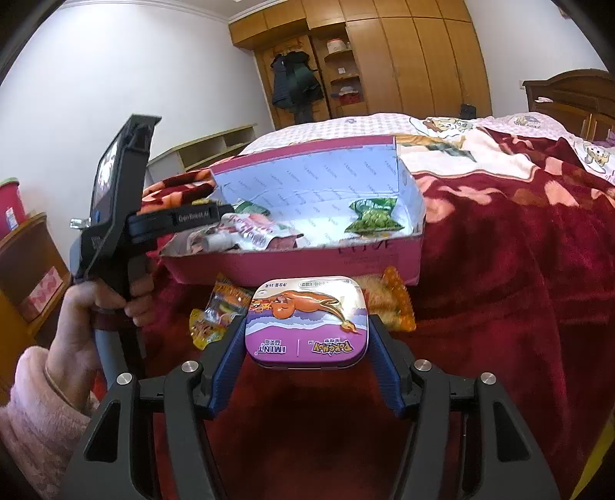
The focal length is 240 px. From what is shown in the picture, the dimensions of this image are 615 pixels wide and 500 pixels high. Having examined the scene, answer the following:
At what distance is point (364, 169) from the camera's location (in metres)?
0.284

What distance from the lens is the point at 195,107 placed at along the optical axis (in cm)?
168.7

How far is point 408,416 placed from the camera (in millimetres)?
61

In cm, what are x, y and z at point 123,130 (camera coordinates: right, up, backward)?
(-13.8, 9.5, -11.6)

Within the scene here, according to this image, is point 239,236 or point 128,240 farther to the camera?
point 239,236

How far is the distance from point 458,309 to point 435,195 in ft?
0.538

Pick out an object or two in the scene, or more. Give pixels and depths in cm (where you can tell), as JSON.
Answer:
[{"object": "purple mint tin", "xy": [306, 323], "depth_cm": 10.5}, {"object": "red blanket", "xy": [519, 308]}, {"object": "box", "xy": [292, 265], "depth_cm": 19.2}]

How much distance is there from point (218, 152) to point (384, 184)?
1.753 m

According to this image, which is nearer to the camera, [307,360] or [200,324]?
[307,360]

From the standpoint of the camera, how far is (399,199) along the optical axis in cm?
28.5

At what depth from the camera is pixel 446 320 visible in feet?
0.506

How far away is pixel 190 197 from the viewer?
0.476 meters

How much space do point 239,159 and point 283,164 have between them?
0.066 meters

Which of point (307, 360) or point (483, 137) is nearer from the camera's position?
point (307, 360)

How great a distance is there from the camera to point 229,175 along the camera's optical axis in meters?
0.328

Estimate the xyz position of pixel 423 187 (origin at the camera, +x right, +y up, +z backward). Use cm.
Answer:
(16.6, 10.2, -30.1)

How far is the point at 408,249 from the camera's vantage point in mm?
163

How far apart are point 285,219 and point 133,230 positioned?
21.1 cm
